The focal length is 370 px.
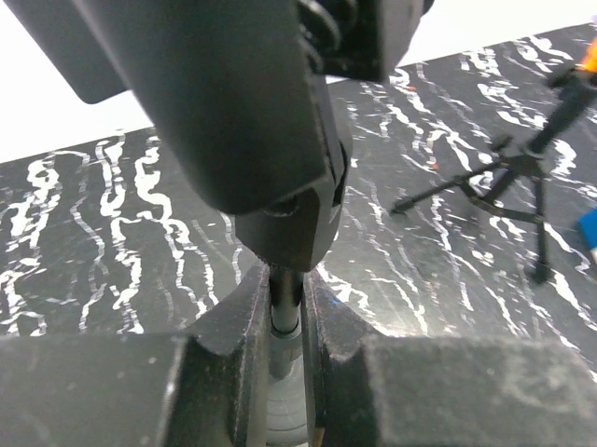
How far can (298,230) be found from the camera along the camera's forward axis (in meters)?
0.07

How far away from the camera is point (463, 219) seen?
1.255 feet

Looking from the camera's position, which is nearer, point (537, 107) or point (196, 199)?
point (196, 199)

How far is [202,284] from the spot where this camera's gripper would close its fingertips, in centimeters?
20.5

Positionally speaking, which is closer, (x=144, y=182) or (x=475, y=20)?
(x=144, y=182)

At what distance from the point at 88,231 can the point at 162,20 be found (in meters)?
0.36

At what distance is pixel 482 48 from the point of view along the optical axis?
0.54 m

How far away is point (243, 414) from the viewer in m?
0.06

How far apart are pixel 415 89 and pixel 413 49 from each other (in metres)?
0.06

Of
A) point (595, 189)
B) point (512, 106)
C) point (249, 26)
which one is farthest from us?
point (512, 106)

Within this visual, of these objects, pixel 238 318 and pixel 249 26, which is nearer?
pixel 249 26

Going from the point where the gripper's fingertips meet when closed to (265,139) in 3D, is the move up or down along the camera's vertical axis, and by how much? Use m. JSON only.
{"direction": "up", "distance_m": 0.031}

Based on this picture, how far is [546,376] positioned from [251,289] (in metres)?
0.09

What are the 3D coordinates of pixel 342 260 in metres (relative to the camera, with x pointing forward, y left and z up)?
(0.353, -0.049, -0.033)

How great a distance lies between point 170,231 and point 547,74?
55.2cm

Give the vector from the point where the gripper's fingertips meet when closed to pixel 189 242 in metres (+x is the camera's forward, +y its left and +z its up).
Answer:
(0.206, 0.097, 0.003)

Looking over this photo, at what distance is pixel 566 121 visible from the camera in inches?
10.53

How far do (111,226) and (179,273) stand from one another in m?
0.09

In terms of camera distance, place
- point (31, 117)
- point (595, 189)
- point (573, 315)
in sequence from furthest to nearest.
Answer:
point (595, 189) > point (31, 117) > point (573, 315)

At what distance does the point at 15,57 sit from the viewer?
0.33 m

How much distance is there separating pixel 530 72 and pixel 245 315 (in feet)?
1.97

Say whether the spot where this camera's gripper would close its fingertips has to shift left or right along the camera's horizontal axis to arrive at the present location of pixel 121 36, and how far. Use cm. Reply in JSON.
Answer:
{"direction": "left", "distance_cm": 2.0}

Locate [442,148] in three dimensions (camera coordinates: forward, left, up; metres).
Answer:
(0.433, -0.180, 0.093)

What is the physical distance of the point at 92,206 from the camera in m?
0.37

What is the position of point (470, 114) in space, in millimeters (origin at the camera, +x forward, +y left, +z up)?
(464, -229, 144)

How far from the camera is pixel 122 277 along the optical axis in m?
0.33

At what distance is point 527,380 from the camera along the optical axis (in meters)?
0.03
